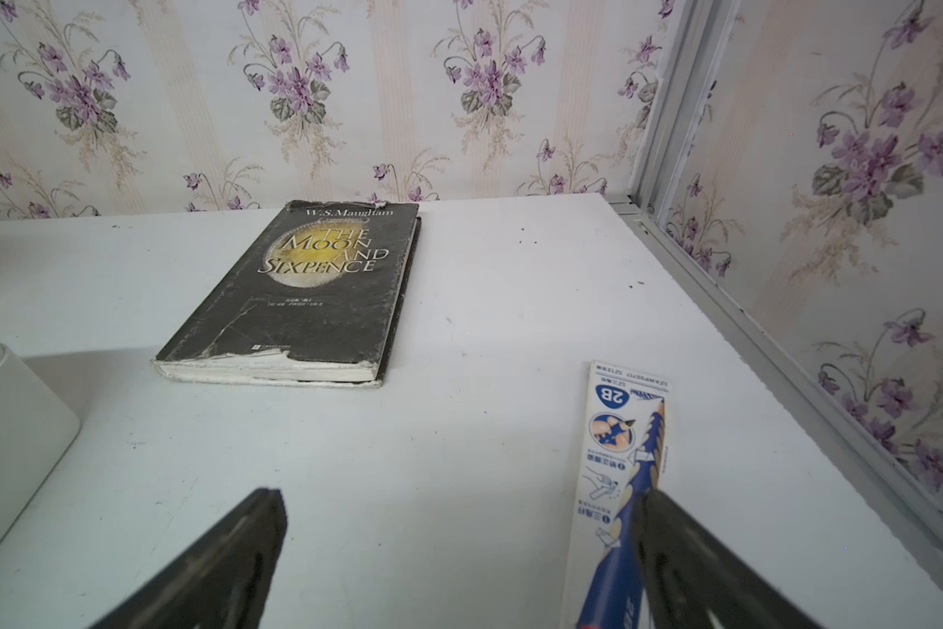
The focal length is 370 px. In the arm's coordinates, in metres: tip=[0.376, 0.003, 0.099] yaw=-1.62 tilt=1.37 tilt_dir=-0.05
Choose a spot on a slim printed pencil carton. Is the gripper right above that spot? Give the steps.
Slim printed pencil carton: at (626, 455)
Going straight down, the gripper lands at: (456, 621)
Gap right in the picture ≈ 0.088 m
Gap up in the picture ≈ 0.059 m
Picture right, in the arm's axes = (cos(yaw), sin(yaw)) = (cos(-1.62), sin(-1.62)) = (-0.049, -0.999)
Picture up, in the arm's axes = (-sin(yaw), cos(yaw)) = (0.999, -0.049)
Move = gap right * picture right + gap up * picture up = 0.088 * (-0.049, -0.999) + 0.059 * (0.999, -0.049) = (0.055, -0.091) m
Target = tip + move = (0.376, 0.003) + (0.055, -0.091) = (0.431, -0.088) m
Distance to move = sqrt(0.055^2 + (-0.091)^2) = 0.106 m
Lined up (within 0.02 m)? 0.106 >= 0.02, so no
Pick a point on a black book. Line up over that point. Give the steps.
Black book: at (309, 293)
Going straight down, the gripper lands at: (456, 621)
Gap right in the picture ≈ -0.114 m
Gap up in the picture ≈ 0.184 m
Picture right, in the arm's axes = (cos(yaw), sin(yaw)) = (cos(-1.62), sin(-1.62)) = (-0.049, -0.999)
Picture up, in the arm's axes = (-sin(yaw), cos(yaw)) = (0.999, -0.049)
Move = gap right * picture right + gap up * picture up = -0.114 * (-0.049, -0.999) + 0.184 * (0.999, -0.049) = (0.189, 0.105) m
Target = tip + move = (0.376, 0.003) + (0.189, 0.105) = (0.565, 0.108) m
Distance to move = sqrt(0.189^2 + 0.105^2) = 0.216 m
Lined up before the move (within 0.02 m)? 0.216 >= 0.02, so no
